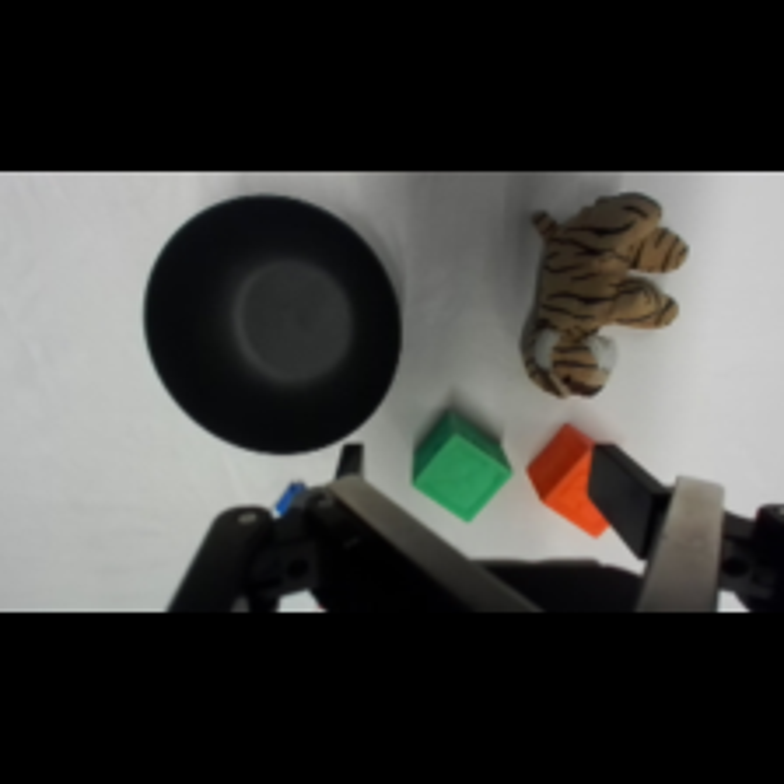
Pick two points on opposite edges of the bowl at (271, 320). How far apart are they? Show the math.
Actual size ~ 16.8 cm
Opposite edges: (181, 231), (366, 417)
Size in pixels = sqrt((366 - 181)**2 + (417 - 231)**2) = 262 px
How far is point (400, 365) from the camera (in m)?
0.344
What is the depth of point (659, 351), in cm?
33.1
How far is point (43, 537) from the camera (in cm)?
41.0
